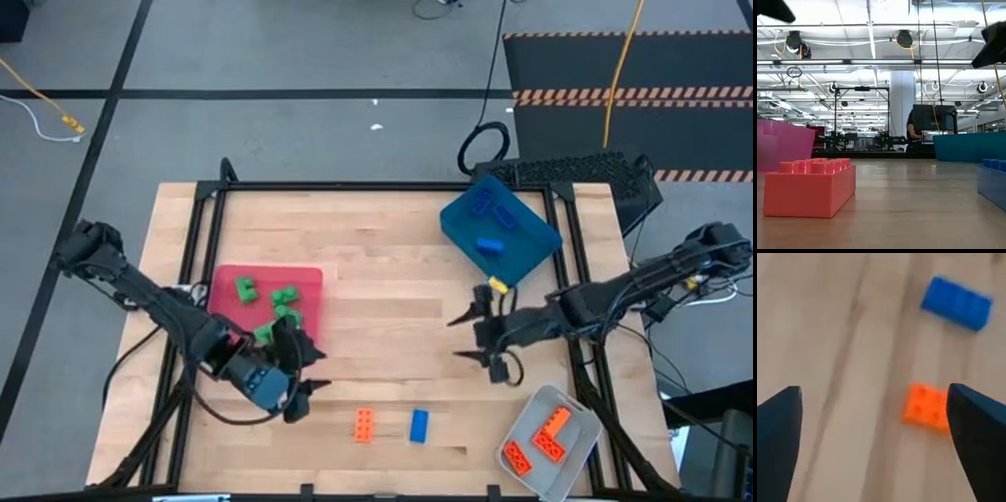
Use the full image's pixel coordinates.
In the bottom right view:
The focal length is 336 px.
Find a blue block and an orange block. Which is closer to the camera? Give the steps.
Blue block: pixel (958, 302), depth ≈ 32.5 cm
Orange block: pixel (927, 408), depth ≈ 27.9 cm
Compare the depths: 27.9 < 32.5
Closer: orange block
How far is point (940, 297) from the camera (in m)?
0.326
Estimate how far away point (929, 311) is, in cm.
34.3
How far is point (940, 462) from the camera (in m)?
0.280
